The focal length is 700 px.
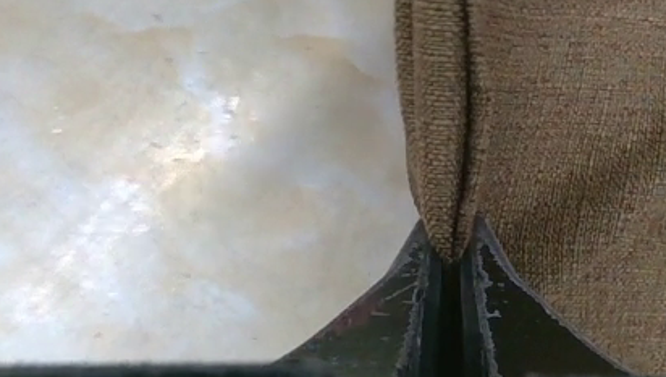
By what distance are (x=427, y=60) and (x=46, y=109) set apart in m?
0.075

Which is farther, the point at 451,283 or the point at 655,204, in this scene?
the point at 655,204

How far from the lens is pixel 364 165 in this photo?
15.1cm

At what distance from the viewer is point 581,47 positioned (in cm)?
14.6

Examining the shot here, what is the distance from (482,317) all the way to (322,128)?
69mm

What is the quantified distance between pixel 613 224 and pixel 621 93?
1.19 inches

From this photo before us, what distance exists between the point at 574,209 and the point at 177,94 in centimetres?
8.8

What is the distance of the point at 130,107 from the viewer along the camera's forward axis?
148 mm

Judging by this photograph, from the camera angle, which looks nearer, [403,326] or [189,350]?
[403,326]

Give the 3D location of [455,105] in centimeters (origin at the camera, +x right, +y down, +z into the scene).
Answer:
(2.5, -1.7, 14.3)

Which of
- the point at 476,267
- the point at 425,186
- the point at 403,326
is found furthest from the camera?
the point at 425,186

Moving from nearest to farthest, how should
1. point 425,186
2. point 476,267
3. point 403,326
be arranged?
point 403,326 < point 476,267 < point 425,186

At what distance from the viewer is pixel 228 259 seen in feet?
0.504

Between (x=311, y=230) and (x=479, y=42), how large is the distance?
0.053 metres

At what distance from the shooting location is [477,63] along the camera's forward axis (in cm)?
14.4

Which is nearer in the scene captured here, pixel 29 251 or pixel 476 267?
pixel 476 267

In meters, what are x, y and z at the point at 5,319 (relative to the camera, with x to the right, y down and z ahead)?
(-0.063, 0.025, 0.154)

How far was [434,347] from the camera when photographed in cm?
9.1

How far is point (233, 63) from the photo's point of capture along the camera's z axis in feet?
0.481

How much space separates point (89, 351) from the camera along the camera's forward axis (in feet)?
0.511

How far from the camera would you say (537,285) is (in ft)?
0.507

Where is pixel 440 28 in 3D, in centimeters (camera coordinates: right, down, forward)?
(2.2, -3.3, 14.1)

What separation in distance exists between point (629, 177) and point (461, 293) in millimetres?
69
